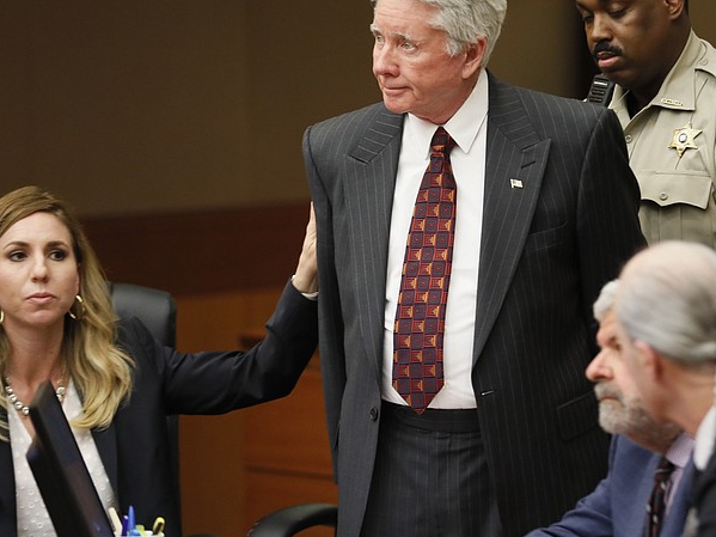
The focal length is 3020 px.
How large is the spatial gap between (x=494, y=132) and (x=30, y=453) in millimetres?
1764

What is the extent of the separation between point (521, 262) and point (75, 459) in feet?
3.93

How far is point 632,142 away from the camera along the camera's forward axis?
643 centimetres

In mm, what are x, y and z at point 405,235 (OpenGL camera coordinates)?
(89, 62, -5620)

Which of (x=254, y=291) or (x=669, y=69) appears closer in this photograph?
(x=669, y=69)

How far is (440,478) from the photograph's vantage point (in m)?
5.49

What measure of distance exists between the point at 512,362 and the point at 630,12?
1.10m

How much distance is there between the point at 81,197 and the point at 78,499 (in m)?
6.63

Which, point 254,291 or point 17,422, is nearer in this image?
point 17,422

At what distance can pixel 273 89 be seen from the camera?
39.4ft

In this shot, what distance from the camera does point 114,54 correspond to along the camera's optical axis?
10897 millimetres

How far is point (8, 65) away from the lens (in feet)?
33.7

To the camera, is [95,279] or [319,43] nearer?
[95,279]

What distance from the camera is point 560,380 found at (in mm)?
5591

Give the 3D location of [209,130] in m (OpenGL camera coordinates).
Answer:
(-0.57, 0.53, -11.61)

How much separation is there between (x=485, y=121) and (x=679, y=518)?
1.64 m

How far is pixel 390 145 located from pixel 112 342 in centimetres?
98

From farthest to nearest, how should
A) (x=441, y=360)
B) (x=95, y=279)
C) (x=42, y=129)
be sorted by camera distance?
(x=42, y=129)
(x=95, y=279)
(x=441, y=360)

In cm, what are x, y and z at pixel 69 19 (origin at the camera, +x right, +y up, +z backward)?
(-101, 87, -1057)

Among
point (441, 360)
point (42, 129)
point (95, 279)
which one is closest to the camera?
point (441, 360)

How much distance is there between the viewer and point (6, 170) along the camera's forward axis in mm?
10303

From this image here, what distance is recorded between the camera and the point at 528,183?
554cm

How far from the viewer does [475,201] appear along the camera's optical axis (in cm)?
561
